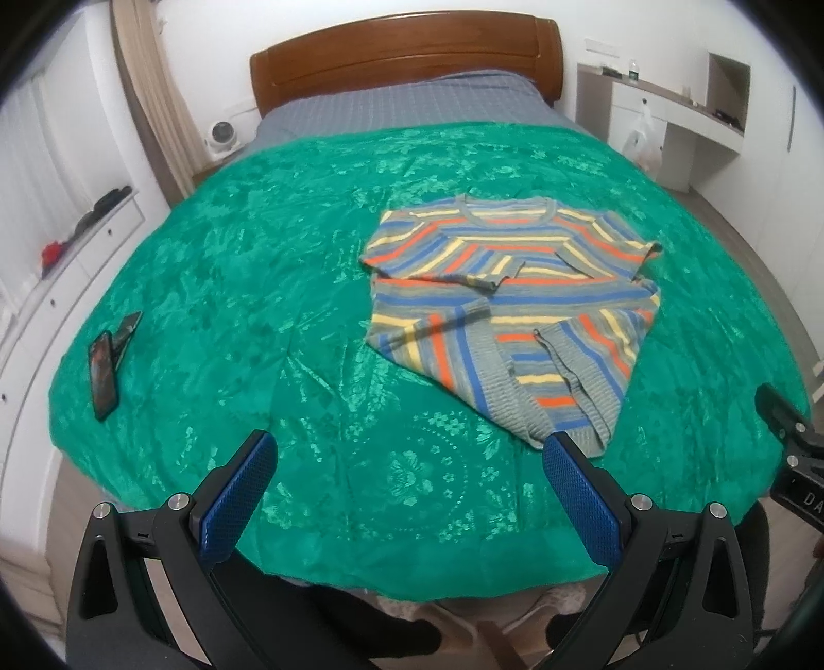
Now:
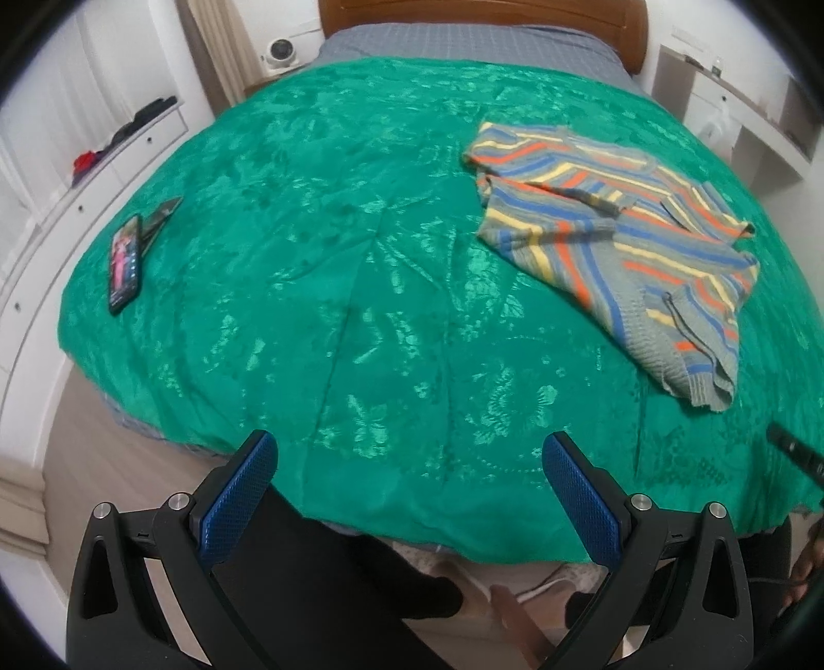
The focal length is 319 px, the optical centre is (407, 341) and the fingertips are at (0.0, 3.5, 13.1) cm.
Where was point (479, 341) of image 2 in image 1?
[366, 434]
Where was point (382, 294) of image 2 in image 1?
[293, 403]
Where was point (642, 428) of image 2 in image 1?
[519, 484]
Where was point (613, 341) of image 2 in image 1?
[482, 416]
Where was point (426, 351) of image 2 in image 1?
[327, 446]
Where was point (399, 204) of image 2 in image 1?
[305, 320]
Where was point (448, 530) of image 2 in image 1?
[364, 576]
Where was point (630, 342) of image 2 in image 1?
[494, 414]
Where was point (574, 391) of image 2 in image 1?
[449, 463]
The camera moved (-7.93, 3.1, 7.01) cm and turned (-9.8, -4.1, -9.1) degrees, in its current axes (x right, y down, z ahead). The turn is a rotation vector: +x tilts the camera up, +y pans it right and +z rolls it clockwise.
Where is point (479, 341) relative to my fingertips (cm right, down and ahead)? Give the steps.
In image 1: (366, 434)
Lens distortion: small
Without the rotation = (366, 434) rotated by (9.8, 4.1, 9.1) degrees = (381, 371)
Disparity in x = 381 - 479 = -98 px
Pixels from centre = 381 - 407 = -26 px
Depth = (focal length × move right - pixels from centre × move ahead) / disparity = (319 × (-7.93) - (-26) × 7.01) / (-98) = (-2529.67 - (-182.26)) / (-98) = -2347.41 / (-98) = 24.0 cm
Right of the camera = (x - centre x) × depth / focal length = (479 - 407) × 24.0 / 319 = 5.4 cm
Down from the camera = (y - centre y) × depth / focal length = (341 - 341) × 24.0 / 319 = 0.0 cm
Offset = (right, down, depth) - fingertips = (5.4, 0.0, 24.0) - (0.0, 3.5, 13.1) = (5.4, -3.5, 10.9) cm
Between the fingers? no
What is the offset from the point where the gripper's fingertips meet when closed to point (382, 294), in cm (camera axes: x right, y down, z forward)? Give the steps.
In image 1: (293, 403)
Lens distortion: too large to triangulate
Estimated depth ≈ 25.4 cm
Right of the camera = (x - centre x) × depth / focal length = (382 - 407) × 25.4 / 319 = -2.0 cm
Down from the camera = (y - centre y) × depth / focal length = (294 - 341) × 25.4 / 319 = -3.7 cm
Offset = (right, down, depth) - fingertips = (-2.0, -3.7, 25.4) - (0.0, 3.5, 13.1) = (-2.0, -7.2, 12.3) cm
Between the fingers? no
